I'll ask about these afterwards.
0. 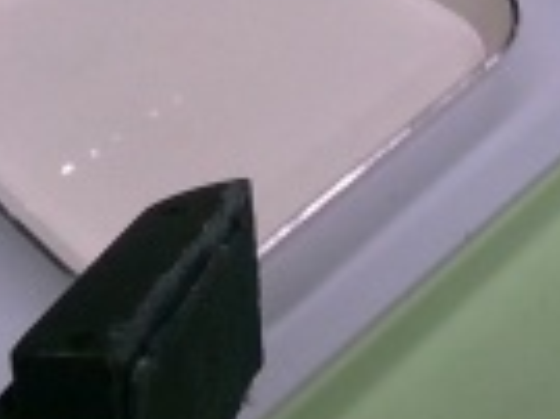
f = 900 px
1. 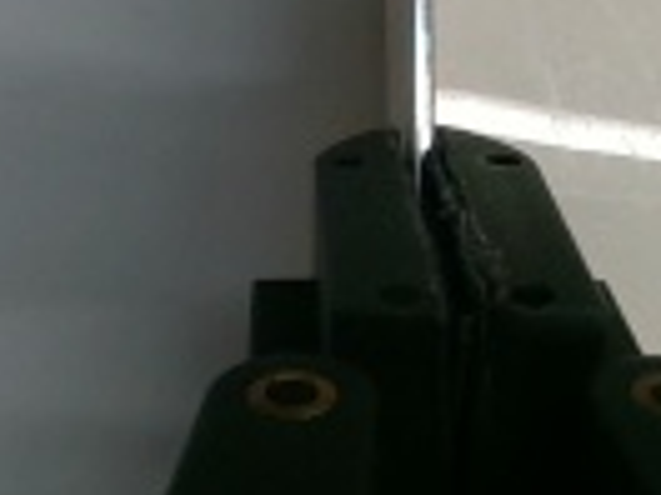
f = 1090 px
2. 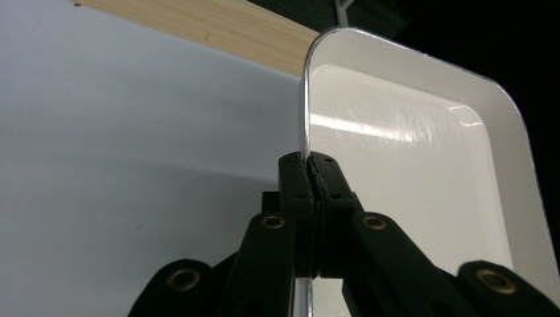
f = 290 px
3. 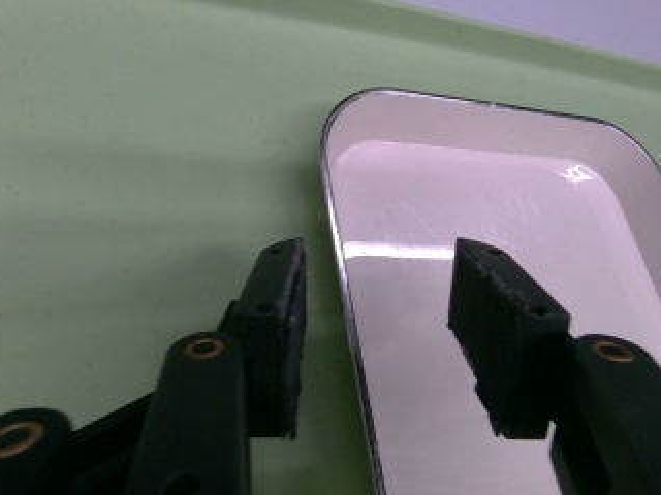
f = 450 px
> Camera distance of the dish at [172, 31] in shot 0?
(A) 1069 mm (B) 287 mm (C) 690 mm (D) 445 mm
B
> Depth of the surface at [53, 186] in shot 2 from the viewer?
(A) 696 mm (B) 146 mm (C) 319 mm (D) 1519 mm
B
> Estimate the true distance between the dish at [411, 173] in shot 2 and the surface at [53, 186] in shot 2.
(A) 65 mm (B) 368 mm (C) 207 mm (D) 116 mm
C
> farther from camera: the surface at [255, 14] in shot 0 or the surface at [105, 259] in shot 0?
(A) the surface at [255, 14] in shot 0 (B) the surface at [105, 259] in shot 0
A
